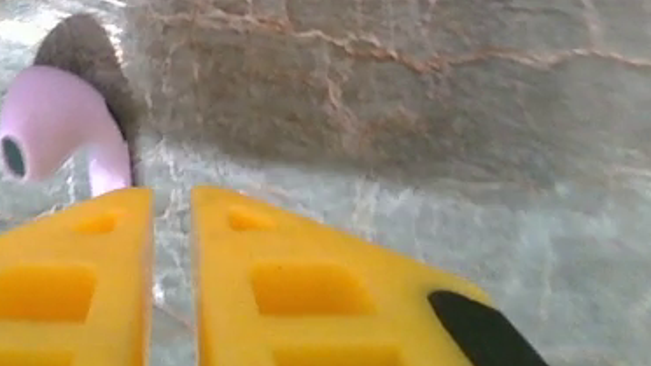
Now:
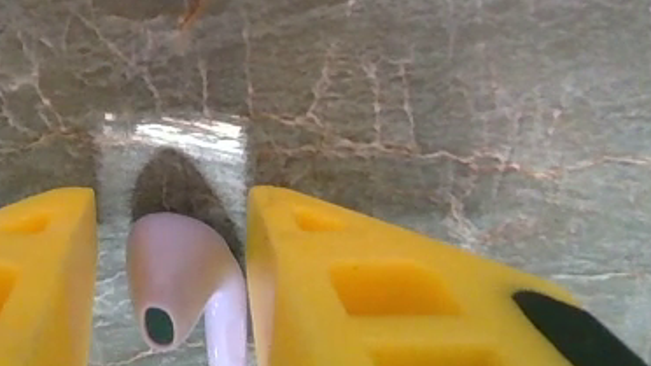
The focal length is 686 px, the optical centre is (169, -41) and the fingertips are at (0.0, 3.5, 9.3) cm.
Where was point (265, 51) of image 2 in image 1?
out of view
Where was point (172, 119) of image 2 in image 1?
out of view
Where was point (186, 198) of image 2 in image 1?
[73, 58]
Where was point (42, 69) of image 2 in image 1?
out of view
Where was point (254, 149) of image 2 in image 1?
[132, 13]
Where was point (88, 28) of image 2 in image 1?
out of view
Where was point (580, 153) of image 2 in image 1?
[460, 45]
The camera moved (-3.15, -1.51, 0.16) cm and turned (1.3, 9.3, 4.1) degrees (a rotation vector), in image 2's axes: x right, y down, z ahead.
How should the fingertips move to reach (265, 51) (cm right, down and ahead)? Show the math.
Same point in image 1: out of view, so can't triangulate
Depth by eye ≈ 8.7 cm
Right of the camera = (x − centre x) × depth ÷ focal length = (265 − 169) × 8.7 ÷ 686 = 1.2 cm
Down from the camera = (y − centre y) × depth ÷ focal length = (51 − (-41)) × 8.7 ÷ 686 = 1.2 cm
Offset = (right, down, depth) − fingertips = (1.2, 1.2, 8.7) − (0.0, 3.5, 9.3) = (1.2, -2.3, -0.6) cm
If I closed now, would that point be between the fingertips? no
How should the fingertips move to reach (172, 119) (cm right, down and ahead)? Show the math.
Same point in image 1: out of view, so can't triangulate
Depth by eye ≈ 9.1 cm
Right of the camera = (x − centre x) × depth ÷ focal length = (172 − 169) × 9.1 ÷ 686 = 0.0 cm
Down from the camera = (y − centre y) × depth ÷ focal length = (119 − (-41)) × 9.1 ÷ 686 = 2.1 cm
Offset = (right, down, depth) − fingertips = (0.0, 2.1, 9.1) − (0.0, 3.5, 9.3) = (0.0, -1.4, -0.2) cm
If I closed now, would that point be between the fingertips? maybe
